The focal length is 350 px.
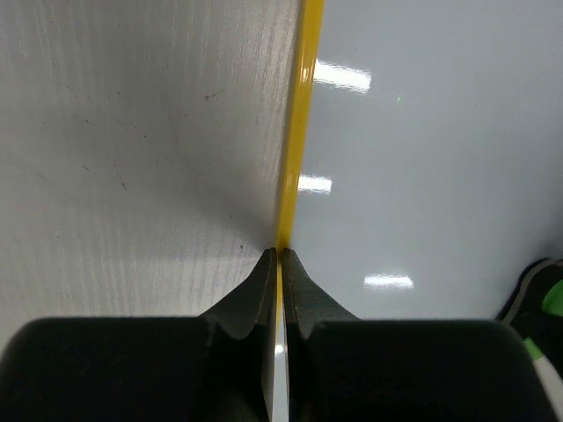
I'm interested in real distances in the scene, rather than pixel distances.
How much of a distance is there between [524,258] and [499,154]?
0.247 ft

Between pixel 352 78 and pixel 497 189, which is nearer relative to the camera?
pixel 352 78

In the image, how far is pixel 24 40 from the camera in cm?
9.9

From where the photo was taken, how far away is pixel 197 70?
11.2 centimetres

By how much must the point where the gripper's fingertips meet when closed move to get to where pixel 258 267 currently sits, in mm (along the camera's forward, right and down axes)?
(-30, -7, 1)

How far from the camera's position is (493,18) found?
12.2cm

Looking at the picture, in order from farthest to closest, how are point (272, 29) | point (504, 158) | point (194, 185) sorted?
1. point (504, 158)
2. point (194, 185)
3. point (272, 29)

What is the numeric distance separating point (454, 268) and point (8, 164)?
0.659ft

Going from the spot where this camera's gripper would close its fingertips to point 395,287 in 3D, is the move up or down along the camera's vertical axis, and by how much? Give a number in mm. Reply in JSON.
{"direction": "down", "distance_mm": 20}

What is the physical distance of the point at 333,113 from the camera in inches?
5.02

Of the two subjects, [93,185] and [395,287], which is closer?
[93,185]

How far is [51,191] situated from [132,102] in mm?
44

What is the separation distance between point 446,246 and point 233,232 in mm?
107

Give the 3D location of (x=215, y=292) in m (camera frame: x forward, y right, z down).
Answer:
(0.159, -0.032, 0.035)

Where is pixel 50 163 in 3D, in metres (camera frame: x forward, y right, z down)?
(0.117, -0.080, -0.018)

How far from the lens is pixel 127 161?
0.122 m

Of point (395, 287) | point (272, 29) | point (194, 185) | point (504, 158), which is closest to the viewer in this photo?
point (272, 29)

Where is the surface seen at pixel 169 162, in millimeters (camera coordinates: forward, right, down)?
(125, -41, -20)

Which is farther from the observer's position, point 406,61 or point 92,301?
point 92,301

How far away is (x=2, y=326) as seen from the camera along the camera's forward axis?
14.6 cm

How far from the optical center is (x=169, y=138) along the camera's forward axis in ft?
0.396

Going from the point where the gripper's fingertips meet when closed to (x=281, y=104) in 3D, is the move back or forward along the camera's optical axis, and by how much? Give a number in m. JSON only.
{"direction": "back", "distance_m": 0.027}

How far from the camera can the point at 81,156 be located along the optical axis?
11.8cm

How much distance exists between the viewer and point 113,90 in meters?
0.110

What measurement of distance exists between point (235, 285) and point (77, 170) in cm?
8.0

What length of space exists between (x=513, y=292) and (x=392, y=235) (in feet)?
0.340

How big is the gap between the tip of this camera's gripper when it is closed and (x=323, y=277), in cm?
2.9
